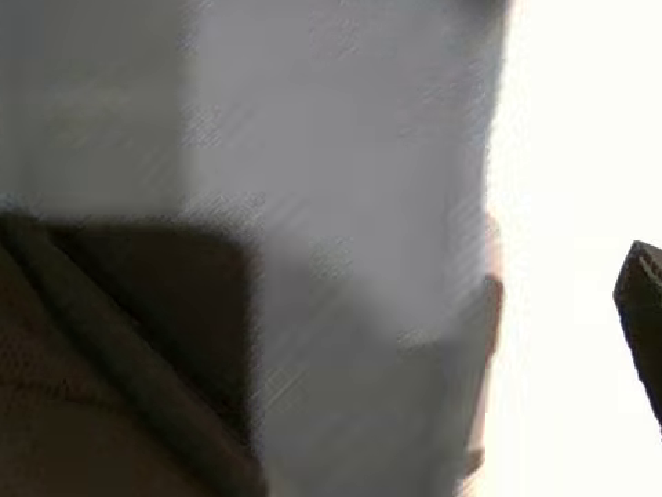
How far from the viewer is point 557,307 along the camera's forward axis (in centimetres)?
16.4

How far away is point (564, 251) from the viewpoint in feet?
0.534

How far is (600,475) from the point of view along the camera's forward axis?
172 millimetres

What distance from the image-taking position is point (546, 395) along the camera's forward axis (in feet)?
0.546
